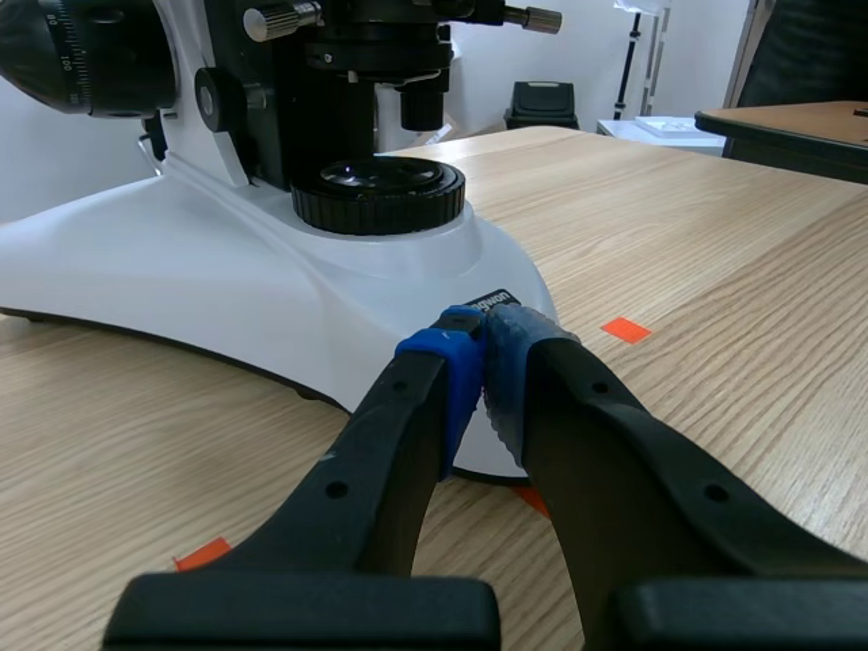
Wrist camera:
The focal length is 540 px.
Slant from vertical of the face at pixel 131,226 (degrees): 65
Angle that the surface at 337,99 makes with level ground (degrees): 78
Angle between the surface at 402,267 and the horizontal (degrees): 41
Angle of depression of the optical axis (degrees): 31
